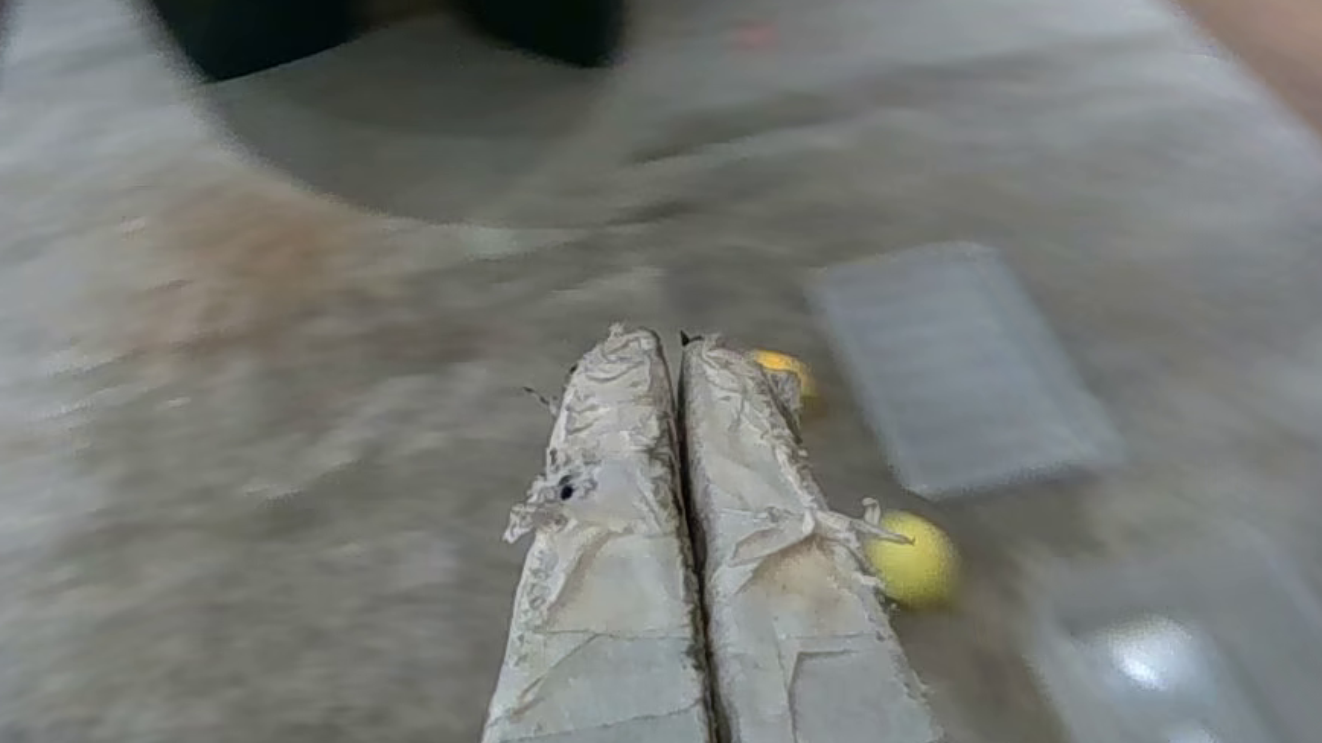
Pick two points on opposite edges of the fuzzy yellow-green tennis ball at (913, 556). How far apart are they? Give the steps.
Physical size ~ 7.0 cm
Edges: (913, 515), (913, 608)
Size in pixels = 608 - 515 = 93 px
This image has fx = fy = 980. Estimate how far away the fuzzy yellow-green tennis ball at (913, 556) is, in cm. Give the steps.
Distance from the camera = focal length * physical size / size in pixels = 980 * 7.0 / 93 = 73.8 cm
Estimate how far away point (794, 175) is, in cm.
109.0
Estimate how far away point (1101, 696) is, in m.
0.725
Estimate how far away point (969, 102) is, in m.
1.147
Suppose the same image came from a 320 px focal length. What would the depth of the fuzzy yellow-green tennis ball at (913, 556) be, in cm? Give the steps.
Distance from the camera = focal length * physical size / size in pixels = 320 * 7.0 / 93 = 24.1 cm
